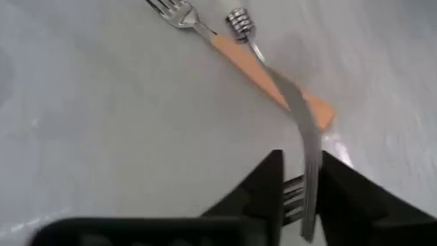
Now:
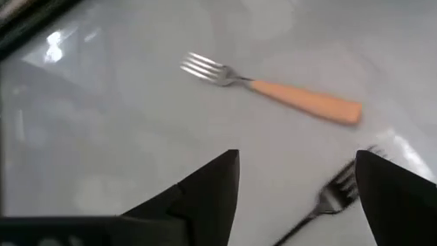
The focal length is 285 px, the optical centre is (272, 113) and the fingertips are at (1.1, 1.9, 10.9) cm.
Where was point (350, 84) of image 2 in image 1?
[330, 81]
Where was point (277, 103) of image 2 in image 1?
[237, 72]
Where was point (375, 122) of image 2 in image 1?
[344, 136]
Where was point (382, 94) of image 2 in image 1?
[363, 106]
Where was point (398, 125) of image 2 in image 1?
[367, 148]
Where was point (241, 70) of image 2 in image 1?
[204, 15]
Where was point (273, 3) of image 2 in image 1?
out of view
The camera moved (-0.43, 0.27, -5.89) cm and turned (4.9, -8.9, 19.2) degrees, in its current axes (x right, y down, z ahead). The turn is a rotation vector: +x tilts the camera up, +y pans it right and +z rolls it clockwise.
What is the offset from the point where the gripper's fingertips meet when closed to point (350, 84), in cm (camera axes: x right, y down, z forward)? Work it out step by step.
Match in image 1: (330, 81)
Lens distortion: small
With the camera's turn undone = (330, 81) rotated by (-4.9, 8.9, -19.2) degrees = (366, 79)
Parallax in x = 366 - 350 = 16 px
Pixels from centre = 366 - 272 = 94 px
Depth = (focal length * move right - pixels from centre * move ahead) / parallax = (285 * (-0.43) - 94 * (-5.89)) / 16 = (-122.55 - (-553.66)) / 16 = 431.11 / 16 = 26.9 cm
Right of the camera = (x - centre x) * depth / focal length = (350 - 272) * 26.9 / 285 = 7.4 cm
Down from the camera = (y - centre y) * depth / focal length = (84 - 113) * 26.9 / 285 = -2.7 cm
From the fingertips = (right, down, depth) - fingertips = (7.4, -2.7, 26.9) - (1.1, 1.9, 10.9) = (6.3, -4.6, 16.0) cm
Would the fingertips close on that exact spot? no
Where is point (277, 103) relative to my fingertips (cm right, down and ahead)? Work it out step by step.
Match in image 1: (237, 72)
Lens distortion: small
With the camera's turn undone = (237, 72) rotated by (-4.9, 8.9, -19.2) degrees = (273, 103)
Parallax in x = 273 - 277 = -4 px, too small to triangulate
Depth ≈ 28.4 cm
Right of the camera = (x - centre x) * depth / focal length = (277 - 272) * 28.4 / 285 = 0.5 cm
Down from the camera = (y - centre y) * depth / focal length = (103 - 113) * 28.4 / 285 = -1.0 cm
From the fingertips = (right, down, depth) - fingertips = (0.5, -1.0, 28.4) - (1.1, 1.9, 10.9) = (-0.6, -2.9, 17.5) cm
Would the fingertips close on that exact spot? no
